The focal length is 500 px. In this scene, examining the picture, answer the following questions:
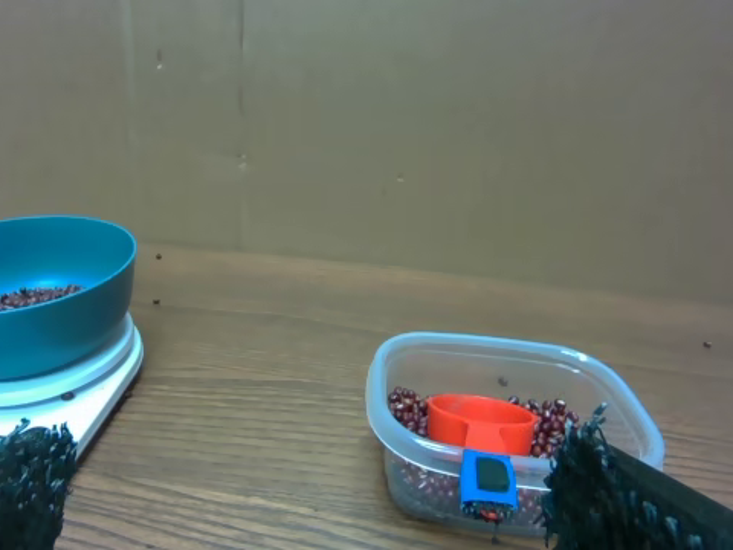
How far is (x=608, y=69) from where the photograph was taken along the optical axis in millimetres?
530

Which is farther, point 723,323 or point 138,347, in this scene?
point 723,323

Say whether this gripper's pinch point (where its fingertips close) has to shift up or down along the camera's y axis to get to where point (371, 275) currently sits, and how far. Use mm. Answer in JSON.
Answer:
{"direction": "up", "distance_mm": 33}

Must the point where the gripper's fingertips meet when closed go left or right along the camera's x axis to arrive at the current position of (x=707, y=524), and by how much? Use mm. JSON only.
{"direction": "right", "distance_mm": 52}

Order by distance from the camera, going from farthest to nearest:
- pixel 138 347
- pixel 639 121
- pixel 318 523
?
pixel 639 121
pixel 138 347
pixel 318 523

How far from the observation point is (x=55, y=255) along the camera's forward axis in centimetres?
40.3

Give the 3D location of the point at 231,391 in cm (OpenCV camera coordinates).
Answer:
(-10.7, 9.2, 38.1)

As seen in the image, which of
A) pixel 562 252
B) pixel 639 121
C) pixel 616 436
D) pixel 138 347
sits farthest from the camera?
pixel 562 252

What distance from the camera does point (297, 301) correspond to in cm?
52.2

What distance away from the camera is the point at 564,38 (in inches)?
20.48

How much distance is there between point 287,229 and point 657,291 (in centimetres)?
45.0

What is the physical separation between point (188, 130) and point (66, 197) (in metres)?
0.198

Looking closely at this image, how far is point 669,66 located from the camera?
0.526m

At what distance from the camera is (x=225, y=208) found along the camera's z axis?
60.7cm

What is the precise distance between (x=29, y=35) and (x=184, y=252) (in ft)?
1.006

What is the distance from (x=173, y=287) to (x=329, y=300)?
171mm

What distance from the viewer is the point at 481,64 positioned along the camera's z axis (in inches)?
20.98

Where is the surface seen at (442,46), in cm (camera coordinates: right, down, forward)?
(7.8, -23.9, 52.7)

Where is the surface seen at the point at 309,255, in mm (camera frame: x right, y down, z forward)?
(-74, -24, 627)

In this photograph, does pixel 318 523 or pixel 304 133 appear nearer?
pixel 318 523

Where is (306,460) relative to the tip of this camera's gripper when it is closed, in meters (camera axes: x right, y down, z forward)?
(-0.031, 0.089, 0.234)

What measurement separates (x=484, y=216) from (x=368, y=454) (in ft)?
1.142

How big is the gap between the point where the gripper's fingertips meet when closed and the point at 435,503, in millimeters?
209

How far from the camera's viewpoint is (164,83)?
0.551 meters

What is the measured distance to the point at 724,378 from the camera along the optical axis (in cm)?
47.4

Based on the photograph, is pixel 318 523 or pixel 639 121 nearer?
pixel 318 523

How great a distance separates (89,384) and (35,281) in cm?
13.3
